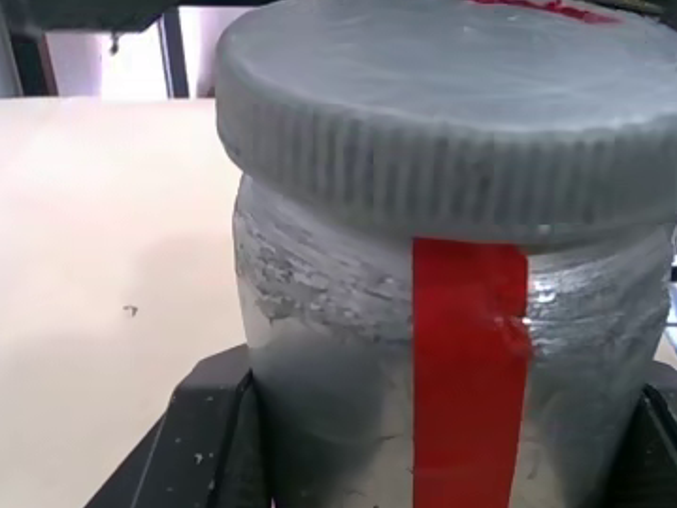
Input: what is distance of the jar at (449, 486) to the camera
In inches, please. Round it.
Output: 3
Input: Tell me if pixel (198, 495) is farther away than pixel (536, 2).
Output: no
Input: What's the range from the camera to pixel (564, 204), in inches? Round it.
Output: 2
